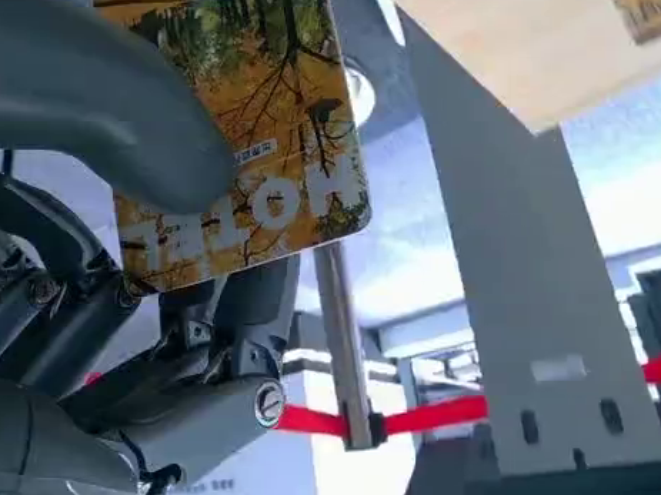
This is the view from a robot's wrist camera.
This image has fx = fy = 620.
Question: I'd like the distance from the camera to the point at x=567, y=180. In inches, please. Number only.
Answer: 40.0

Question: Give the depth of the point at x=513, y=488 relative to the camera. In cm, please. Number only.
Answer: 86.0

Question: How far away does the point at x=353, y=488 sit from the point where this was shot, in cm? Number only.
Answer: 304.8

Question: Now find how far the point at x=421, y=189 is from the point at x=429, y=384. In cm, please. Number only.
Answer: 192.6

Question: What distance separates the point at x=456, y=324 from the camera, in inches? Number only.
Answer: 130.8

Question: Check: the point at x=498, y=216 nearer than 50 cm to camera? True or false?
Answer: false

